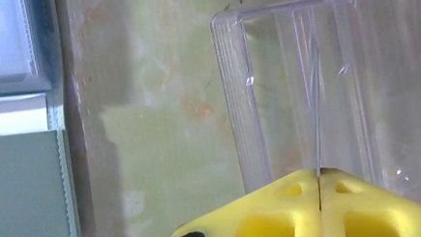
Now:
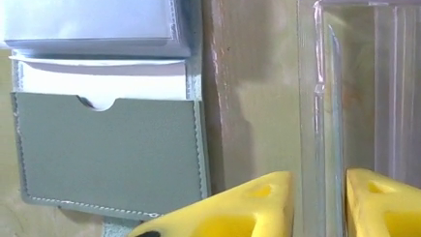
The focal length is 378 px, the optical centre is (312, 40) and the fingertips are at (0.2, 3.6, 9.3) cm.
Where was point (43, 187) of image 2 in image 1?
out of view
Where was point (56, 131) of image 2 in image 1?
out of view
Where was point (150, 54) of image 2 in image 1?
[7, 91]
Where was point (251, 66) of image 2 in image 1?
[113, 92]
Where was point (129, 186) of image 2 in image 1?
out of view
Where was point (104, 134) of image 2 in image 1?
out of view
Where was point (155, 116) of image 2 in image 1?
[13, 151]
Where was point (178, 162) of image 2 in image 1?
[41, 192]
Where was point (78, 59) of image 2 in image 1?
out of view
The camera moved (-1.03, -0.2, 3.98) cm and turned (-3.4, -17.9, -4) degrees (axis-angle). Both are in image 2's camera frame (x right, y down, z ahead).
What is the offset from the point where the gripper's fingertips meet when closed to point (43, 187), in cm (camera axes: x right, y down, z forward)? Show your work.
Match in image 1: out of view, so can't triangulate
Depth ≈ 18.4 cm
Right of the camera ≈ -13.3 cm
Down from the camera ≈ 7.3 cm
Offset = (right, down, depth) - fingertips = (-13.3, 7.3, 18.4) - (0.2, 3.6, 9.3) = (-13.5, 3.7, 9.1) cm
Would the fingertips close on that exact spot? no
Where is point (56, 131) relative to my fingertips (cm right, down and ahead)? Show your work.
Match in image 1: out of view, so can't triangulate
Depth ≈ 17.7 cm
Right of the camera = (x - centre x) × depth / focal length = (56 - 312) × 17.7 / 378 = -12.0 cm
Down from the camera = (y - centre y) × depth / focal length = (131 - 40) × 17.7 / 378 = 4.3 cm
Offset = (right, down, depth) - fingertips = (-12.0, 4.3, 17.7) - (0.2, 3.6, 9.3) = (-12.2, 0.7, 8.4) cm
Would the fingertips close on that exact spot? no
